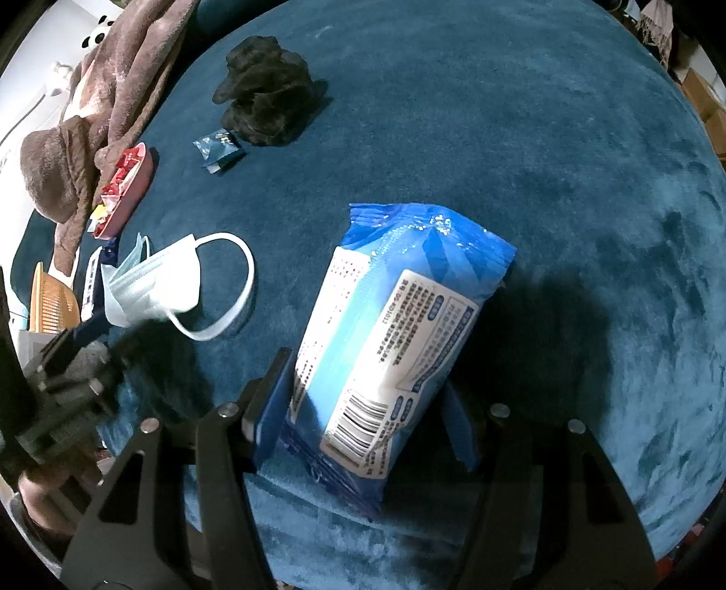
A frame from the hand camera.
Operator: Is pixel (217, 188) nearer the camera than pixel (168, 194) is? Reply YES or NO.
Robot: YES.
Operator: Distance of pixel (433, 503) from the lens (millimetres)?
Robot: 95 mm.
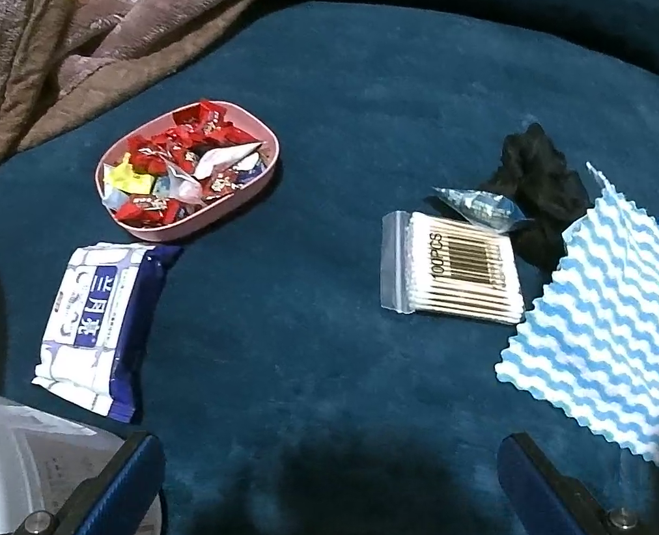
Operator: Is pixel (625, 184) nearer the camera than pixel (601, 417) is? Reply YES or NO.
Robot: NO.
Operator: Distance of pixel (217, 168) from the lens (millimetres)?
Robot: 287 mm.
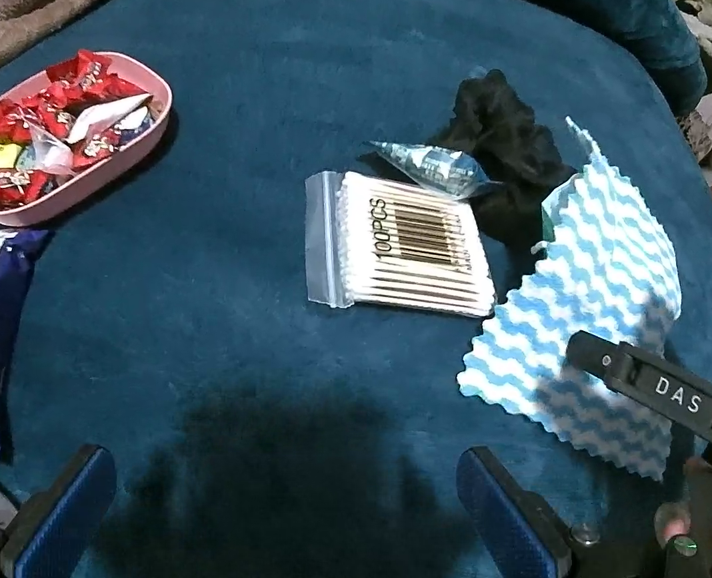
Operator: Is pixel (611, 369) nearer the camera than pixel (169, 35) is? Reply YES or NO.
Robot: YES.
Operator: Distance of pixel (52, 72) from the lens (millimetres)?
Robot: 194 mm.
